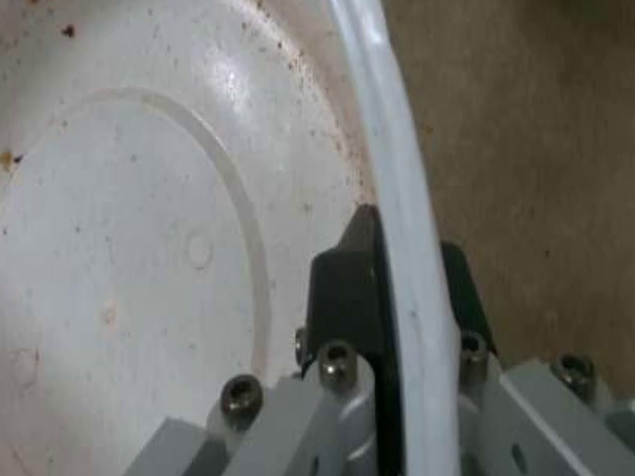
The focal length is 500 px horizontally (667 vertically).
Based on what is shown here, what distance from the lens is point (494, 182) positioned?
0.687m

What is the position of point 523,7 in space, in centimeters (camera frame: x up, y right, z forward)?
(23.8, 28.4, 65.7)

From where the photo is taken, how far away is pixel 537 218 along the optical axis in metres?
0.665

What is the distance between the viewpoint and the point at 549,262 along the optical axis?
66.2cm

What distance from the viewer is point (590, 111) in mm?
631

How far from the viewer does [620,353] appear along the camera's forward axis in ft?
2.077

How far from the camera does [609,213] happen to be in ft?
2.061

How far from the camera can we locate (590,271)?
0.642 m

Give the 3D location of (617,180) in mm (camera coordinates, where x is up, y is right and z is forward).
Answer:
(55, 389, 623)

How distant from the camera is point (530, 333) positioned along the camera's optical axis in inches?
26.92

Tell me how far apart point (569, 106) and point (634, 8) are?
0.389ft

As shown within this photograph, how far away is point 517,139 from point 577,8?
149mm

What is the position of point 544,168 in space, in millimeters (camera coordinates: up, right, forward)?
(70, 309, 658)

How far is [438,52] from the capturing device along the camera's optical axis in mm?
709
